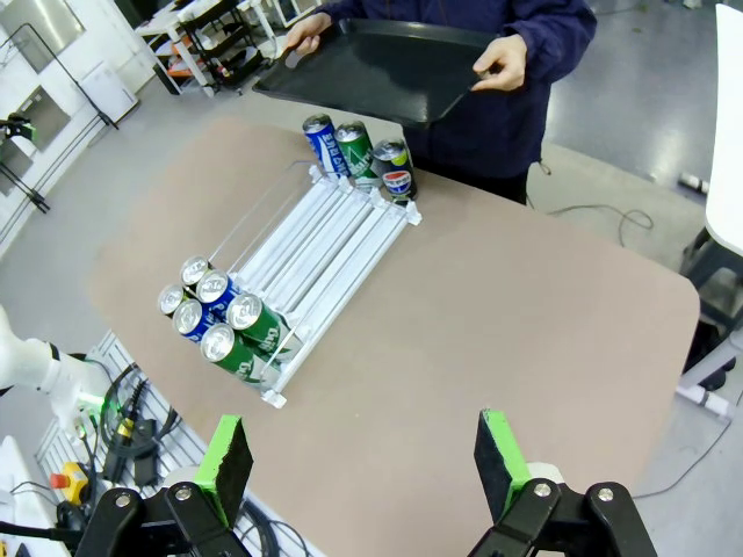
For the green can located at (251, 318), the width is 0.05 m.
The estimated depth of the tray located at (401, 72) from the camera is 0.58 m.
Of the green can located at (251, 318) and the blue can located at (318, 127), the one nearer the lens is the green can.
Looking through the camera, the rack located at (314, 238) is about 0.72 m away.
